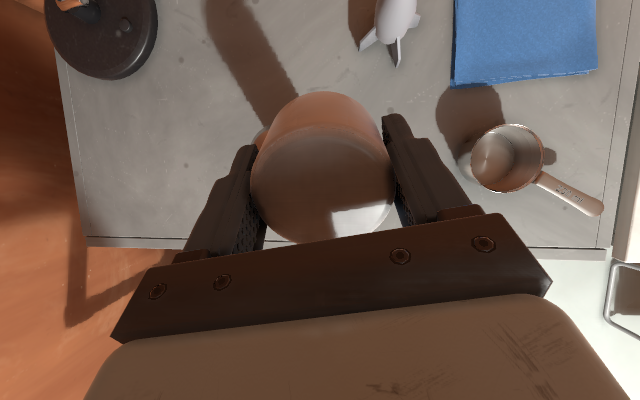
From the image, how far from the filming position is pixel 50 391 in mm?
602

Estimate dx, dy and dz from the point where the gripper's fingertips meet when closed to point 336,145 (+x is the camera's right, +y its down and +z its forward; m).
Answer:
(0.005, 0.006, -0.049)

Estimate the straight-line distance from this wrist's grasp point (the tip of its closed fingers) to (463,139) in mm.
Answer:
292

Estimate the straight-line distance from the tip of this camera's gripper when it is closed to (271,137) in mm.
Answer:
47

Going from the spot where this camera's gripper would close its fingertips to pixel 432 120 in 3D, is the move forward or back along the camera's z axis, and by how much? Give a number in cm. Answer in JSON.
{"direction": "forward", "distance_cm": 21.4}

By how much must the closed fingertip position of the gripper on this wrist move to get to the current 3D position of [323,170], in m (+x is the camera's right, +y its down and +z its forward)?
(0.000, 0.015, -0.043)

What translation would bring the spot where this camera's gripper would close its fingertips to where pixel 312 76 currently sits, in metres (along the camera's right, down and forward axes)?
(-0.012, -0.145, 0.224)

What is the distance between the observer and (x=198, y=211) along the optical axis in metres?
0.43

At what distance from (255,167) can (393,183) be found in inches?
2.26

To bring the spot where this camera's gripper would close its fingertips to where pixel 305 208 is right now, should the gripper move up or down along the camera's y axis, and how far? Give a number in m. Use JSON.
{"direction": "down", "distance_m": 0.030}

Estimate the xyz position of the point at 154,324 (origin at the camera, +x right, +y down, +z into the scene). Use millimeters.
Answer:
(-38, 28, 62)

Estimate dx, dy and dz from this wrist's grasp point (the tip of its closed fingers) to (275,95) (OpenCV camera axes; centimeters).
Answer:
(-6.5, -12.2, 23.4)

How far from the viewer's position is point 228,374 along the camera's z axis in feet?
0.16

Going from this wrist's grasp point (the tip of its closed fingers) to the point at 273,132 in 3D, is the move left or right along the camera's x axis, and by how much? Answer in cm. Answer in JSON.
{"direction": "left", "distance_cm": 2.1}

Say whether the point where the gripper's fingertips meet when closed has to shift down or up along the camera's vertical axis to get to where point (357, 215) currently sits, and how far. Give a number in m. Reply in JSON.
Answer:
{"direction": "down", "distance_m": 0.034}

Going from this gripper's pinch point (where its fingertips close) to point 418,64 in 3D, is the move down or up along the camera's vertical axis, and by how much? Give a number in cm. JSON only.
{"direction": "up", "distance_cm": 15.2}

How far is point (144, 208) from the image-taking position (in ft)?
1.44

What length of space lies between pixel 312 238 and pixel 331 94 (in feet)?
0.24

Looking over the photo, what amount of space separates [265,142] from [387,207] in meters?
0.06

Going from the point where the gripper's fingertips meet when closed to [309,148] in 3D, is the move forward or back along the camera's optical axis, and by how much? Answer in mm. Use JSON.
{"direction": "back", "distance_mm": 48}
